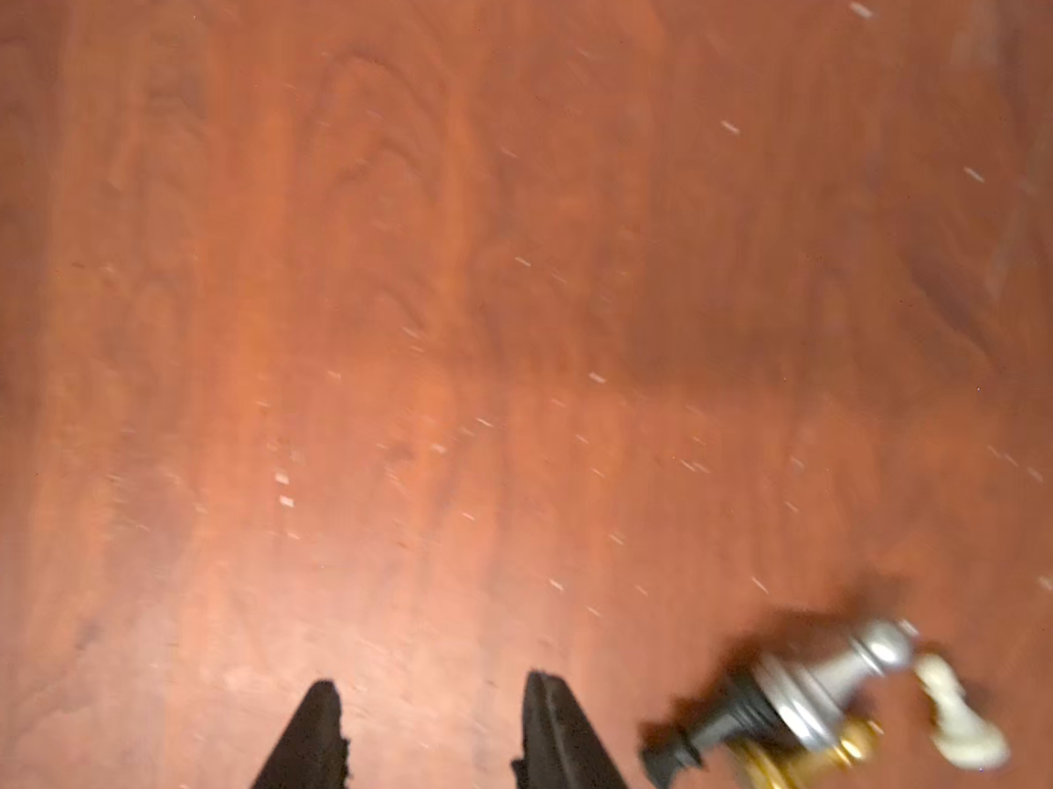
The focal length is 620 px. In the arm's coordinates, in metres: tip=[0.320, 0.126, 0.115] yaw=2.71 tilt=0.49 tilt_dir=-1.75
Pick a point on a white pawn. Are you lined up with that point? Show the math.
White pawn: pixel (968, 741)
Spot straight below the gripper: (490, 538)
Offset right in the picture ≈ 0.135 m
Offset up in the picture ≈ -0.044 m
Picture right, in the arm's axes = (cos(yaw), sin(yaw)) = (cos(2.71), sin(2.71)) = (-0.908, 0.418)
Picture up, in the arm's axes = (-sin(yaw), cos(yaw)) = (-0.418, -0.908)
Move = offset right * picture right + offset up * picture up = 0.135 * (-0.908, 0.418) + (-0.044) * (-0.418, -0.908) = (-0.104, 0.096) m
Target = tip + move = (0.320, 0.126) + (-0.104, 0.096) = (0.216, 0.222) m
Length of the move = sqrt((-0.104)^2 + 0.096^2) = 0.142 m
Lined up (within 0.02 m)? 0.142 >= 0.02, so no
